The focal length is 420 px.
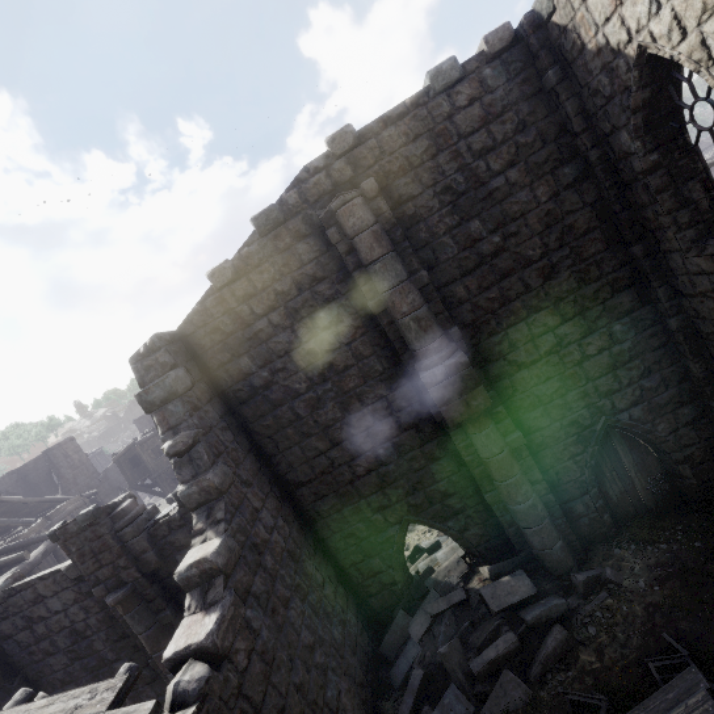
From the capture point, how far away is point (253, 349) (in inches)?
367

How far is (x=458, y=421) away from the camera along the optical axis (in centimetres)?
849

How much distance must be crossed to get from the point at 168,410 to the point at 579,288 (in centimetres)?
860

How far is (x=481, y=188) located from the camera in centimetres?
835

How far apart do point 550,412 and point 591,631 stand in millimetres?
4143

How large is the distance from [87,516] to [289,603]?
5.54 m

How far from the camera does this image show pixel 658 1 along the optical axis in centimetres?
517

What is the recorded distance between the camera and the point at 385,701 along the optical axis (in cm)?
865

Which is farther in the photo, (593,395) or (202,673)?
(593,395)

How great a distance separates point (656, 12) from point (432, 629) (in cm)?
1135

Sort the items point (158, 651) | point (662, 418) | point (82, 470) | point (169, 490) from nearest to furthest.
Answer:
1. point (662, 418)
2. point (158, 651)
3. point (169, 490)
4. point (82, 470)

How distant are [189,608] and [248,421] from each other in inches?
153

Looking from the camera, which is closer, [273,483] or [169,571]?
[273,483]

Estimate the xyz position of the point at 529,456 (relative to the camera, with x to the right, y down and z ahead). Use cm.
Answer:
(375, 214, 901)

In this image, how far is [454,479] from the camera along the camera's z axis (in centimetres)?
962

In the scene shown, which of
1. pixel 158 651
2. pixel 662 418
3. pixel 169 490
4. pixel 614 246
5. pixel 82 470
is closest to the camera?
pixel 614 246

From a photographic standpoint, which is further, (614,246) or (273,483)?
(273,483)

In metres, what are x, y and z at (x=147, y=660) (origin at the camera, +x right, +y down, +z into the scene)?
(-5.44, 7.91, 11.20)

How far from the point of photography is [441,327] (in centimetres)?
866

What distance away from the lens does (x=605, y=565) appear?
899cm

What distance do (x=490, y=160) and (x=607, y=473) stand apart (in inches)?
291

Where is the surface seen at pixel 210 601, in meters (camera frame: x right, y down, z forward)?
(-2.21, 3.71, 6.48)

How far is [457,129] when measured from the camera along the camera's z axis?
8.17 meters
